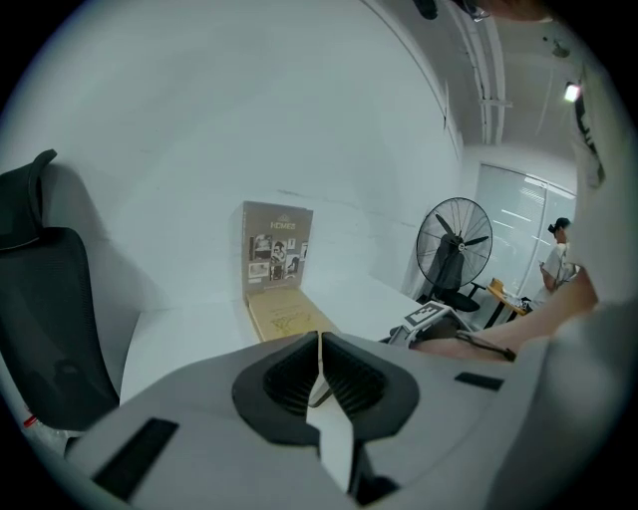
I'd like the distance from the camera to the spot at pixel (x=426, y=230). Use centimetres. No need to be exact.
The depth is 104 cm.
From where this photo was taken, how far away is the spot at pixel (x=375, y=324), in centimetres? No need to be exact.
Close to 42 cm.
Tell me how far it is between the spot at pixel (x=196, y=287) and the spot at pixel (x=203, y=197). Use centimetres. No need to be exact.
My estimate is 22 cm.
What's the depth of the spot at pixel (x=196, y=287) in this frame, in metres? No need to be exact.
That's 0.31 m.
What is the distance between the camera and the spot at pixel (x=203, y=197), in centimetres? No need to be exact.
The depth is 26 cm.
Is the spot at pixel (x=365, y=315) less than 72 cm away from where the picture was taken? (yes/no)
Yes.
